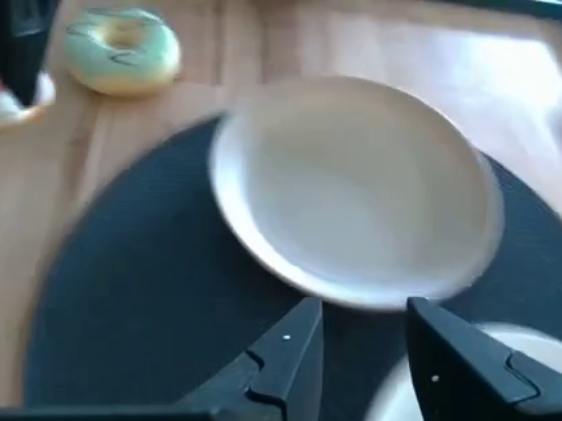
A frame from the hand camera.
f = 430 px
Question: In photo terms, if a rope tied to the yellow donut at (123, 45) is pulled rightwards, does the yellow donut move toward the centre or away from the centre?
Answer: toward the centre

Question: Which image direction, right or left, takes a centred tool away from the yellow donut?
Answer: right

